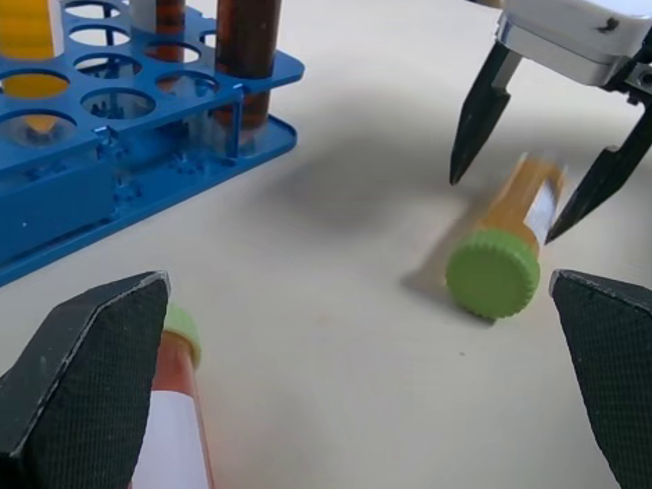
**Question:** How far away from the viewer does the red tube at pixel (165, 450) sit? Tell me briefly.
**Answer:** The depth is 132 millimetres.

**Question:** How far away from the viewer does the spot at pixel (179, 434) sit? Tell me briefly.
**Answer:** The depth is 135 millimetres.

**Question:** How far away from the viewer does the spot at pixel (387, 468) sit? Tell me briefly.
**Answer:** The depth is 164 millimetres.

